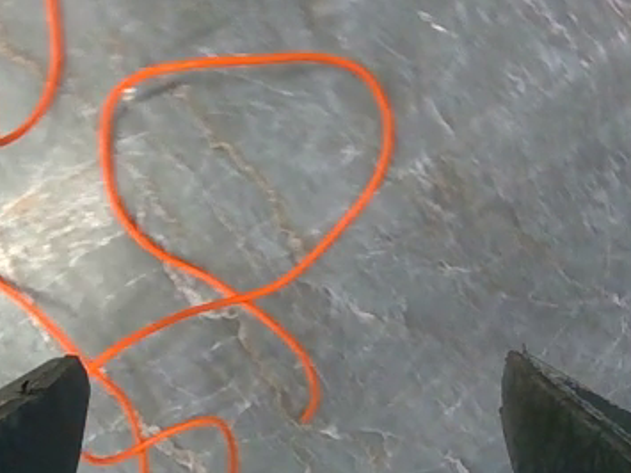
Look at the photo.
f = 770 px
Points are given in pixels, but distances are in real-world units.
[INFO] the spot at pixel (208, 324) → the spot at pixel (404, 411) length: 6.3 centimetres
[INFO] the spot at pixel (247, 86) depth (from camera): 19.5 centimetres
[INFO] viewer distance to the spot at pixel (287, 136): 19.9 centimetres
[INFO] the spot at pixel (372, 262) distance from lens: 21.1 centimetres
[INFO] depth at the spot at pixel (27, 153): 19.6 centimetres
